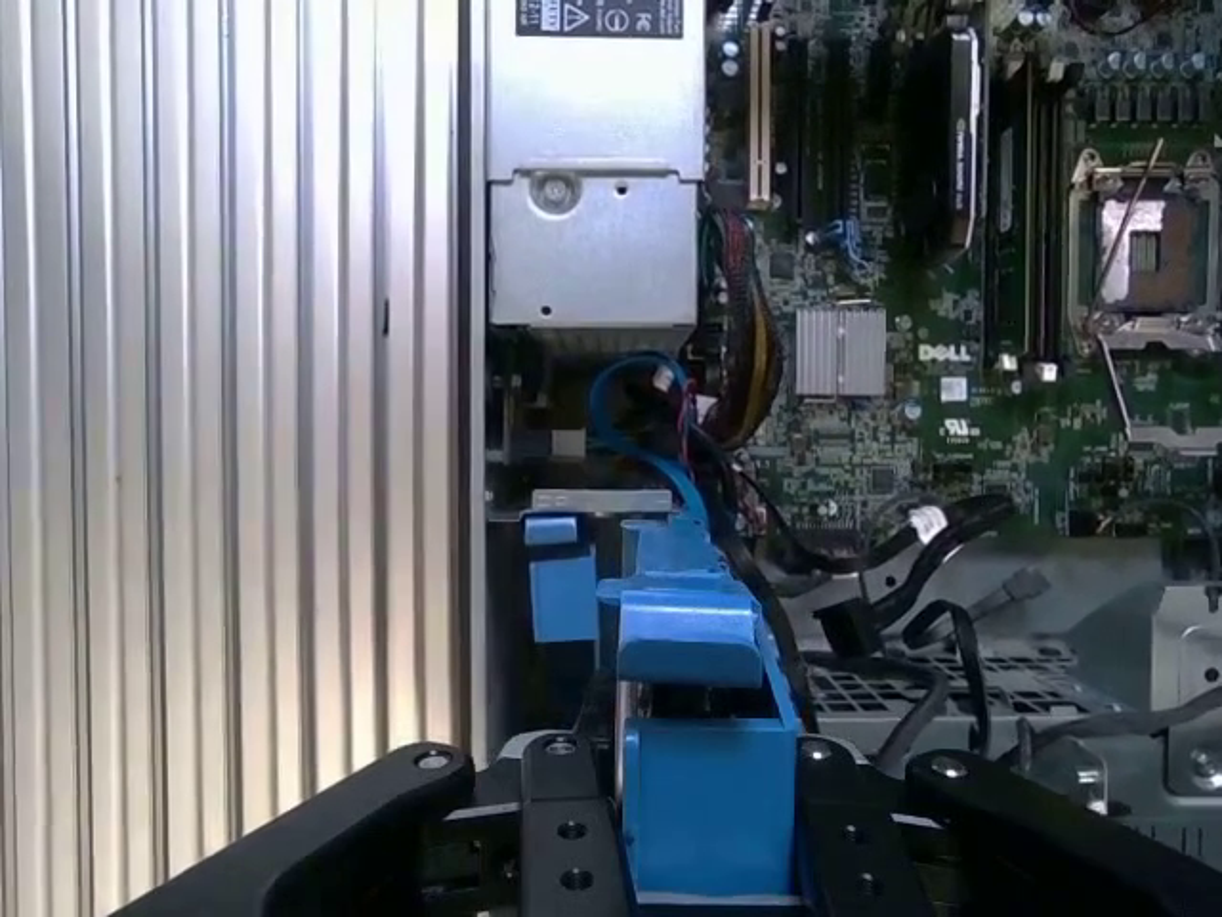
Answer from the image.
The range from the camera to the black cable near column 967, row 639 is 30.9 centimeters.
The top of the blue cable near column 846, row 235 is 4.1 centimeters above the work surface.
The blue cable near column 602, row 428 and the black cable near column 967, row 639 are 17.3 centimeters apart.
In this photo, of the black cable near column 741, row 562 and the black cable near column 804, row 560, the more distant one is the black cable near column 804, row 560.
